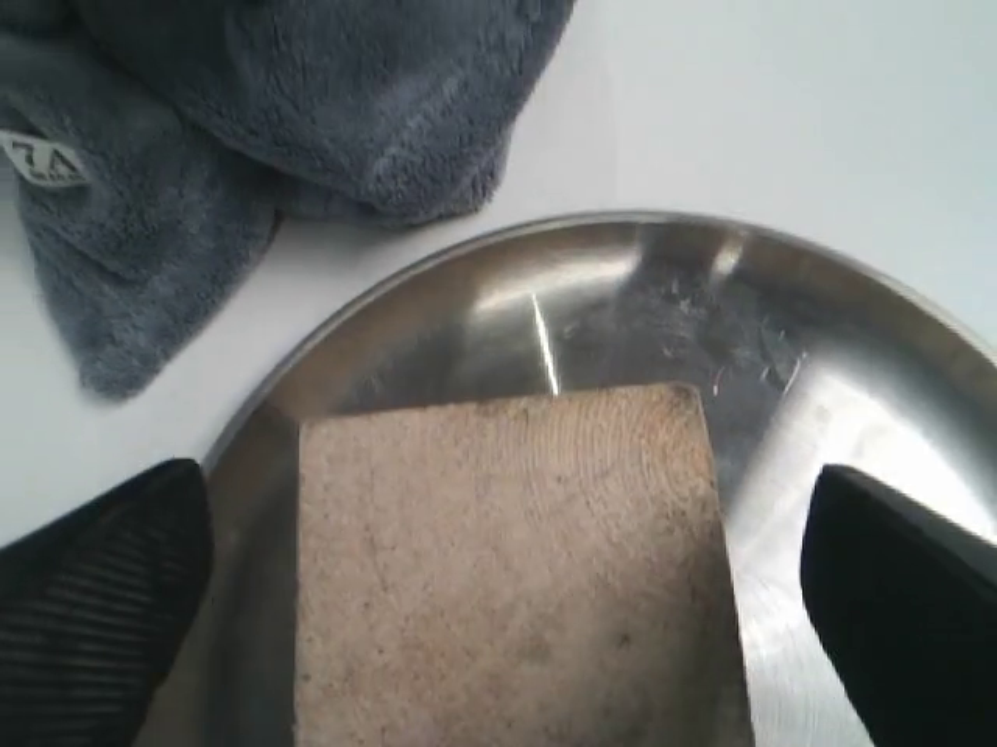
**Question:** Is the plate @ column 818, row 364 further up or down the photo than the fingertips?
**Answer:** In the photo, the plate @ column 818, row 364 appears further up.

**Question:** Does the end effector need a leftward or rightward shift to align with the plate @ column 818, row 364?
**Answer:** Right!

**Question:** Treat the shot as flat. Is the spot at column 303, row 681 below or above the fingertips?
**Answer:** The spot at column 303, row 681 appears below the fingertips in the shot.

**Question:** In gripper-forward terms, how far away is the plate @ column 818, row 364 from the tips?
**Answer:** Close to 111 mm.

